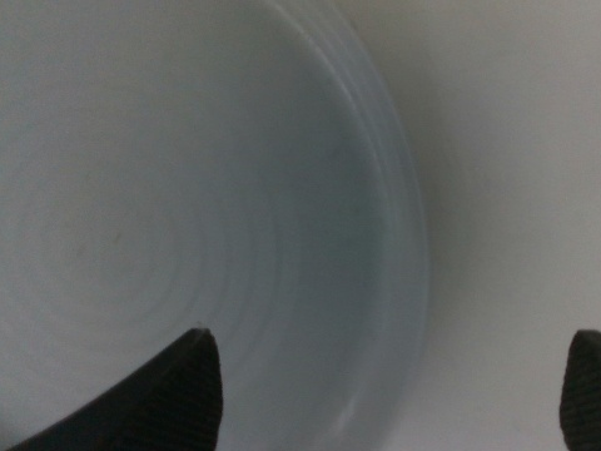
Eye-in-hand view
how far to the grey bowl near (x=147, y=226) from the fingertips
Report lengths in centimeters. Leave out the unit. 9.3
